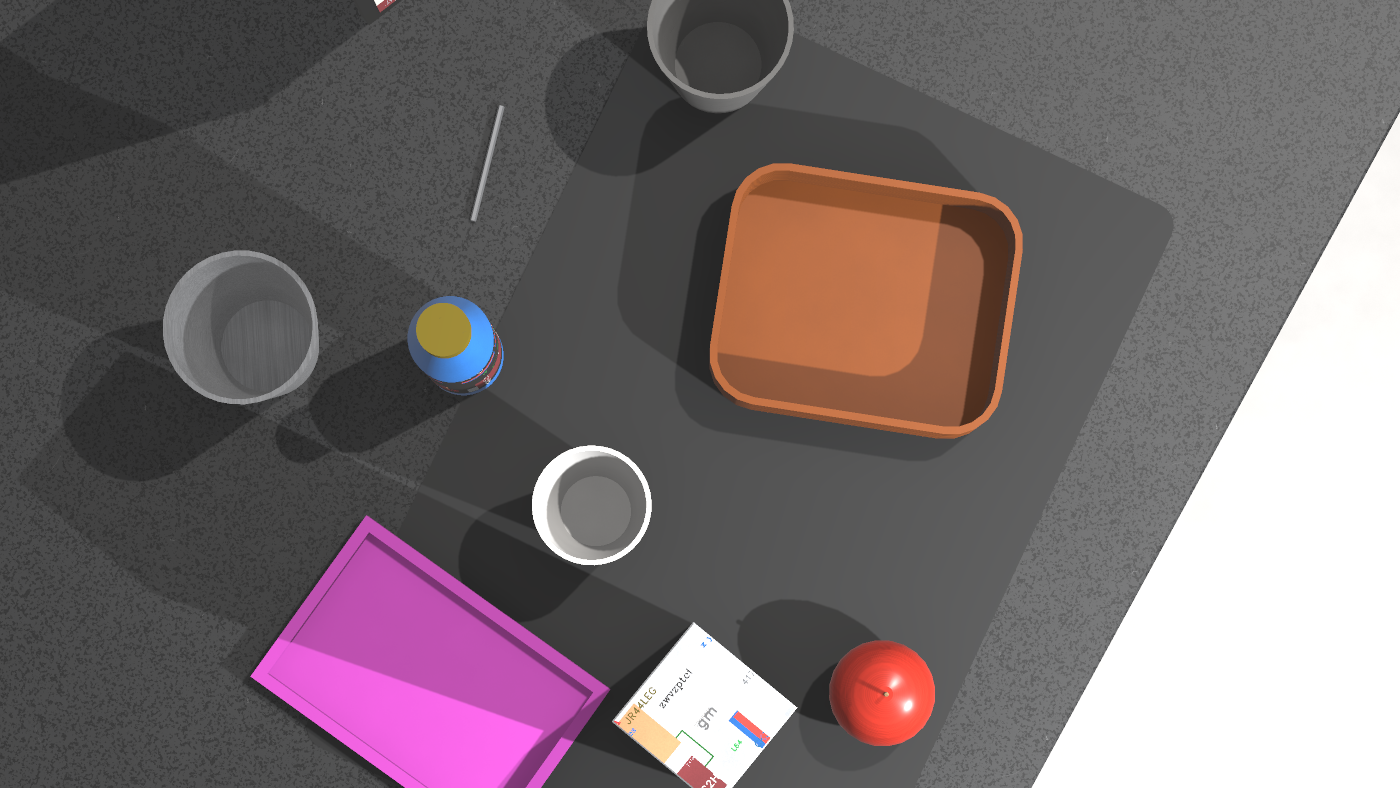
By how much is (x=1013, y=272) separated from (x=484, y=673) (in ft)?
1.30

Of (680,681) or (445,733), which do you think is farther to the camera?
(445,733)

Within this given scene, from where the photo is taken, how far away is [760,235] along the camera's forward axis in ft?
5.70

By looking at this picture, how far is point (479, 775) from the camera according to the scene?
1710 millimetres

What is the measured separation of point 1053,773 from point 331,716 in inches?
38.84

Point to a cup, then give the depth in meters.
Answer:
(241,328), 1.731 meters

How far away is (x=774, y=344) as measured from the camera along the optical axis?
1.73 m

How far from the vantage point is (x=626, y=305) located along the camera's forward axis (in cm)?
173.7

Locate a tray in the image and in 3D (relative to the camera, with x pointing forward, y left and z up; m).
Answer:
(426, 673), at (1.715, 0.164, -0.168)

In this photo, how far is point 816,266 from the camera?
1.74 m

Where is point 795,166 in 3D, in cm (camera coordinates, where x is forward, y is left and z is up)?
(170.4, -5.7, 13.6)

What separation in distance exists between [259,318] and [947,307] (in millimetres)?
418

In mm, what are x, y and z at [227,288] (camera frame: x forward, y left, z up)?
(1685, 279, 62)

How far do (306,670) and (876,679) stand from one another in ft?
1.13

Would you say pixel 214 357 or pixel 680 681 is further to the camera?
pixel 214 357

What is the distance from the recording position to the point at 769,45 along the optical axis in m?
1.71

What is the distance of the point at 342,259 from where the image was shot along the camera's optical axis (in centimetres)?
173.9

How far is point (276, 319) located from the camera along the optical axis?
5.682 feet
